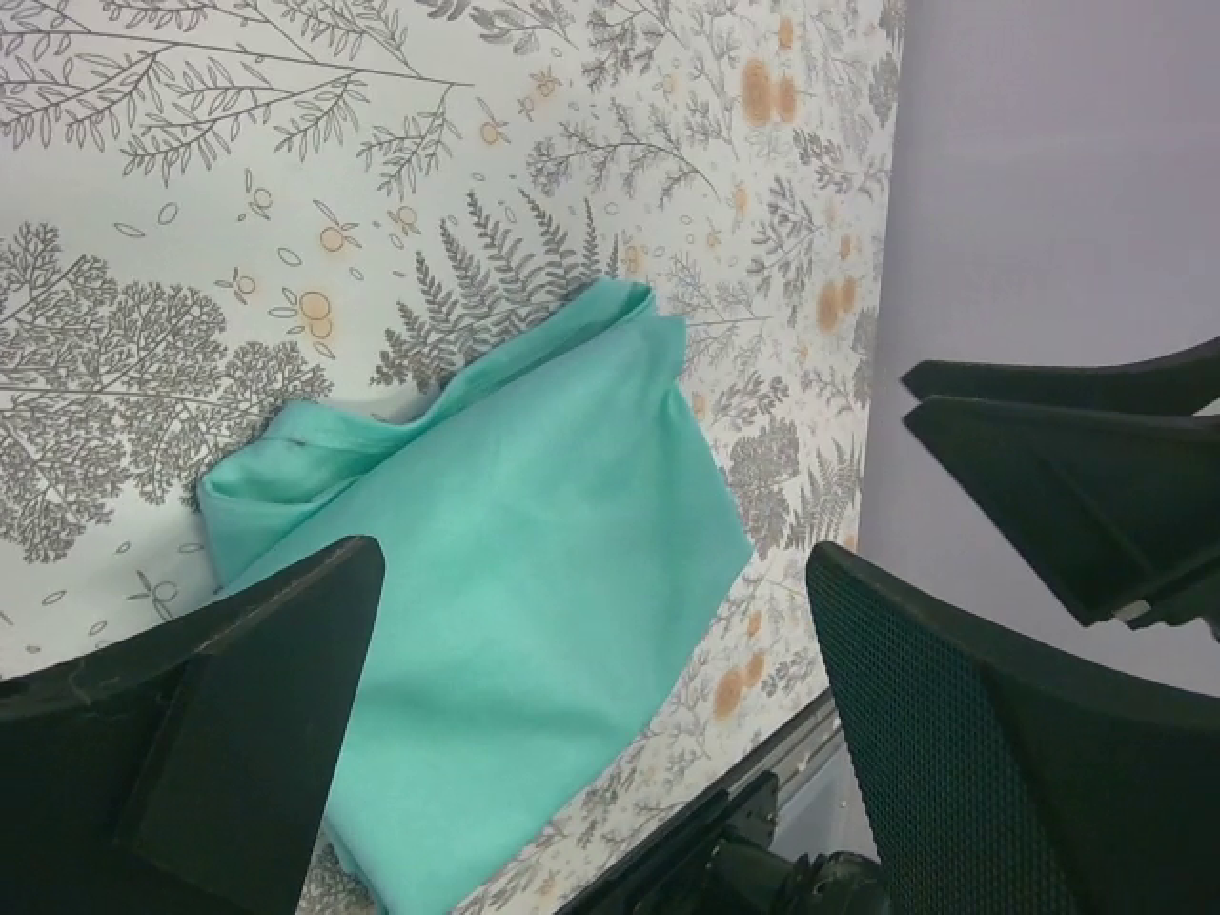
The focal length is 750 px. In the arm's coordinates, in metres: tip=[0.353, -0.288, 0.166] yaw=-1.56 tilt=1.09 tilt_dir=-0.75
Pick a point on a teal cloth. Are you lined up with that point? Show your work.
Teal cloth: at (553, 519)
Where the gripper would land if it went straight down: (235, 471)
Offset right in the image: about 0.107 m
Offset up in the image: about -0.031 m
Image right, in the arm's axes = (cos(yaw), sin(yaw)) = (cos(-1.56), sin(-1.56)) = (0.011, -1.000)
Image up, in the arm's axes = (-sin(yaw), cos(yaw)) = (1.000, 0.011)
Move = offset right * image right + offset up * image up = 0.107 * (0.011, -1.000) + (-0.031) * (1.000, 0.011) = (-0.030, -0.107) m
Target = tip + move = (0.353, -0.288) + (-0.030, -0.107) = (0.323, -0.395) m
Distance to move = sqrt((-0.030)^2 + (-0.107)^2) = 0.111 m
Lined up (within 0.02 m)? 0.111 >= 0.02, so no
